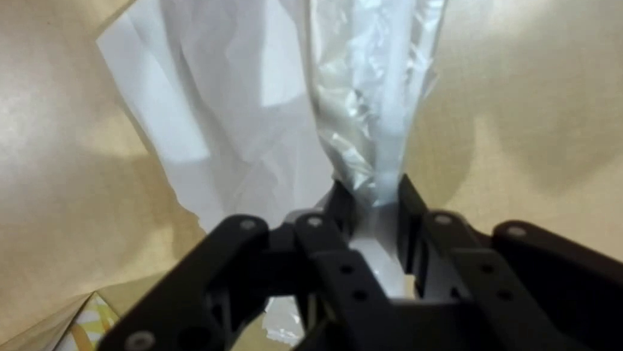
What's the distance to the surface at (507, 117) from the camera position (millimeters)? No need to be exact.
269

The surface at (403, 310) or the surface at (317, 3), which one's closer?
surface at (403, 310)

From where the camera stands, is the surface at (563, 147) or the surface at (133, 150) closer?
surface at (133, 150)

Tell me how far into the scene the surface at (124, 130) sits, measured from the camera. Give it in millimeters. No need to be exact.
239

